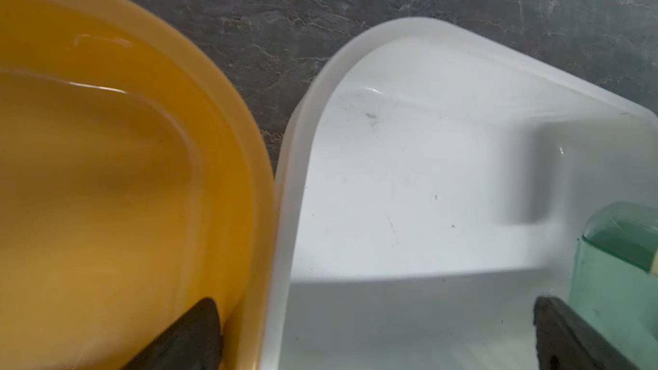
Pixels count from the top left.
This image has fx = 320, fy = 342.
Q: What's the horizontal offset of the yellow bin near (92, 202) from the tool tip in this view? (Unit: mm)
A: Around 100 millimeters left.
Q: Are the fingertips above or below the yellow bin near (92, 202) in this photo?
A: The fingertips appear below the yellow bin near (92, 202) in the photo.
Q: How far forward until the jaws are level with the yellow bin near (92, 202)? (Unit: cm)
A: Still 3 centimeters.
